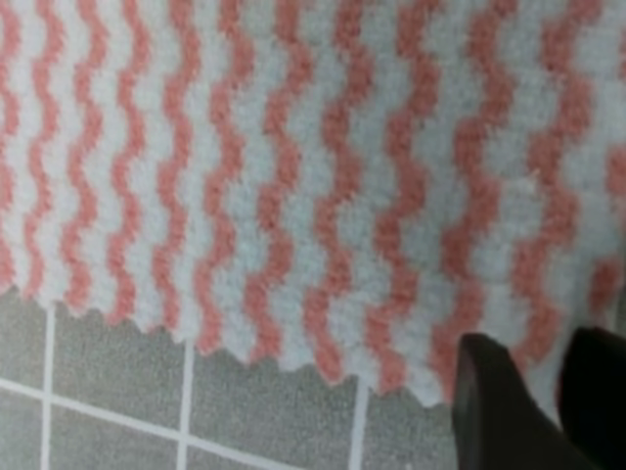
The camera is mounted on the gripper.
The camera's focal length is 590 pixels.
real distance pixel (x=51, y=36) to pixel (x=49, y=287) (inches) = 2.7
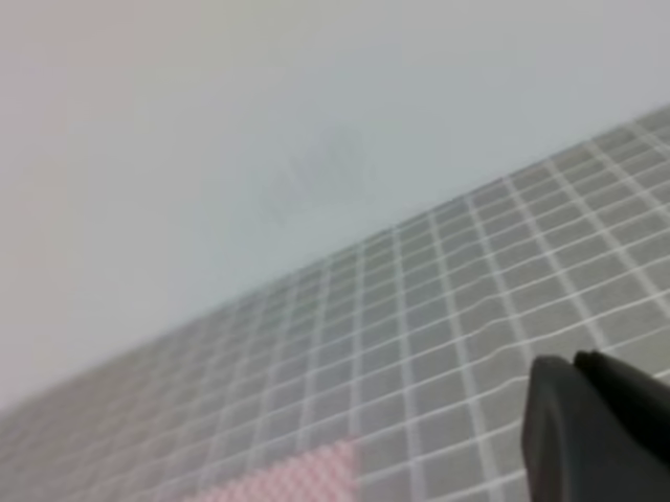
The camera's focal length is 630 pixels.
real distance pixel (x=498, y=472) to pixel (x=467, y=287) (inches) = 8.0
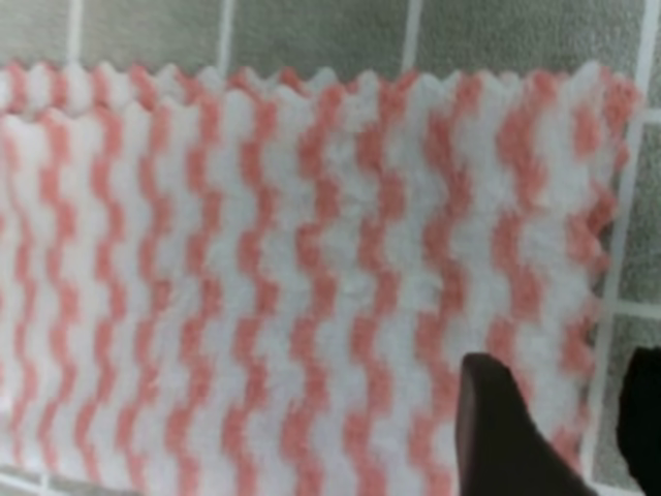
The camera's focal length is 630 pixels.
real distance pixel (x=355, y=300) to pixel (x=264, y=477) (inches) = 1.9
